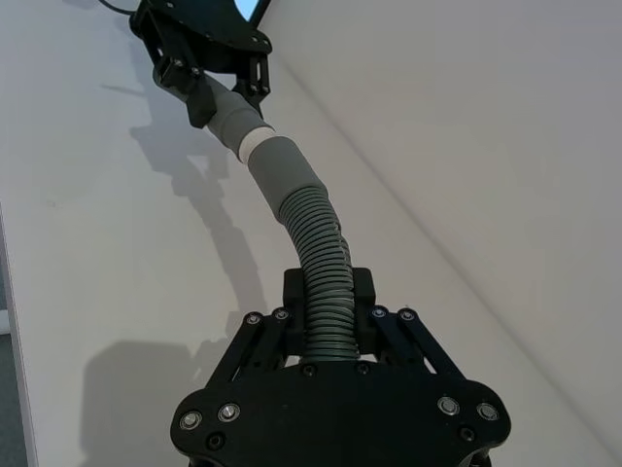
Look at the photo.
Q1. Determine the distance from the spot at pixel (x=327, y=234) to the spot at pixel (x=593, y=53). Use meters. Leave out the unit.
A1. 0.426

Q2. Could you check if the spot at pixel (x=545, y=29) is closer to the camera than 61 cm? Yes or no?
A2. yes

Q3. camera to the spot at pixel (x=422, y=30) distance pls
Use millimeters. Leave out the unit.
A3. 535

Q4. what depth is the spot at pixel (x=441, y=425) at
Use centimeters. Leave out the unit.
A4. 10.1

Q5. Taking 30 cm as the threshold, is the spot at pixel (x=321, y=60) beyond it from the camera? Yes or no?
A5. yes

